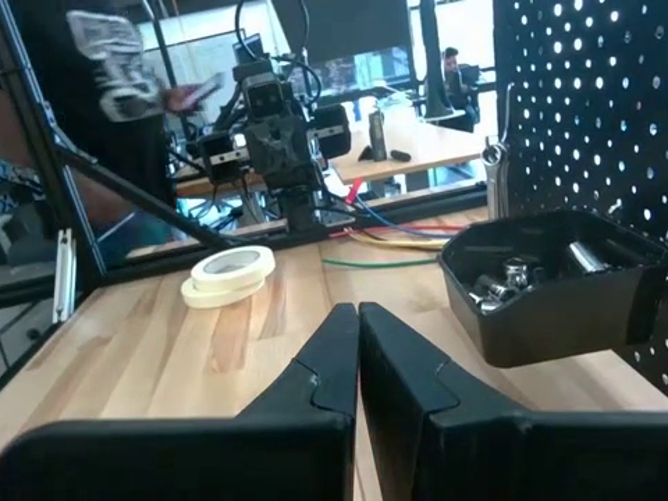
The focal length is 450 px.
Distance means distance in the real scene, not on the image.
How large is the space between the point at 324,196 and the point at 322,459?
28.56 inches

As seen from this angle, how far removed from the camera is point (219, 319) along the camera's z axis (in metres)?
0.559

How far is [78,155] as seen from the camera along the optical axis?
67.7 centimetres

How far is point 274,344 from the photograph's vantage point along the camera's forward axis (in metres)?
0.482

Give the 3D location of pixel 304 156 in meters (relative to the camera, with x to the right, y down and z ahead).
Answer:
(-0.037, -0.117, 0.568)

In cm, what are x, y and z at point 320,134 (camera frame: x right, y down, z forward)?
(-1.7, -14.9, 58.2)

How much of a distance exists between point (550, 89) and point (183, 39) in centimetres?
483.1

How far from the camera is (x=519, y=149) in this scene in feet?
1.382

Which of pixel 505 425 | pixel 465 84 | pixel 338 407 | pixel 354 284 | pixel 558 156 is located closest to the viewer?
pixel 505 425

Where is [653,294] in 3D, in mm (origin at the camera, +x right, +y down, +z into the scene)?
(169, 23, 240)

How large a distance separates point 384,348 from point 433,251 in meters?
0.570

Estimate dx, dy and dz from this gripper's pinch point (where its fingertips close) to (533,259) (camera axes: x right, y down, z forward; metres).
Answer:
(0.133, -0.011, 0.218)

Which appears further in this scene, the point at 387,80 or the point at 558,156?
the point at 387,80

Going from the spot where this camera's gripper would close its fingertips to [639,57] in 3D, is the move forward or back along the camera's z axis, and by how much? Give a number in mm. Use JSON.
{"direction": "forward", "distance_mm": 147}

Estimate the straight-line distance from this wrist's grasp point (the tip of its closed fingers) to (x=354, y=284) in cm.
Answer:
47.6

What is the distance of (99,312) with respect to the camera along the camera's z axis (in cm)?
64.9

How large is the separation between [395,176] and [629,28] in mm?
1663

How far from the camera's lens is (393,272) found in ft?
1.953

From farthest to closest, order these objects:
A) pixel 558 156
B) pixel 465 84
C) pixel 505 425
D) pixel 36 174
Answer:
1. pixel 465 84
2. pixel 36 174
3. pixel 558 156
4. pixel 505 425

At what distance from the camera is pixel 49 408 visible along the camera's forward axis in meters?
0.442

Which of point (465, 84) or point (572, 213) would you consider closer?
point (572, 213)

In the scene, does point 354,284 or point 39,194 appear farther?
point 39,194

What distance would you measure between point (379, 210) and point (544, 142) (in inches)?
17.19

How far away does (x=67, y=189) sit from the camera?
2.238 ft

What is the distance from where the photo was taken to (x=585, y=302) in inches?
9.42

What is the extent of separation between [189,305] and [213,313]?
49mm

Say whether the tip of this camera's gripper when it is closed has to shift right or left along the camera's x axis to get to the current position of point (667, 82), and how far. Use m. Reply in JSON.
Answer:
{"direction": "right", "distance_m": 0.169}
